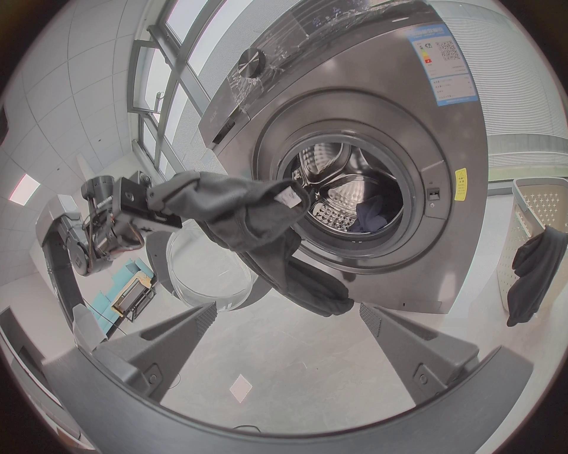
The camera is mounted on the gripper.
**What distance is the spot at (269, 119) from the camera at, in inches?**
10.3in

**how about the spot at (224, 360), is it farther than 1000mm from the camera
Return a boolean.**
false

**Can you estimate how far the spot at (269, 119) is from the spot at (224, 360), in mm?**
998mm

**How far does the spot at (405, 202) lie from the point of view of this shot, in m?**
0.228m

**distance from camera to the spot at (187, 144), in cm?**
176.5cm

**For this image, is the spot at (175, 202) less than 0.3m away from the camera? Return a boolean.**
true

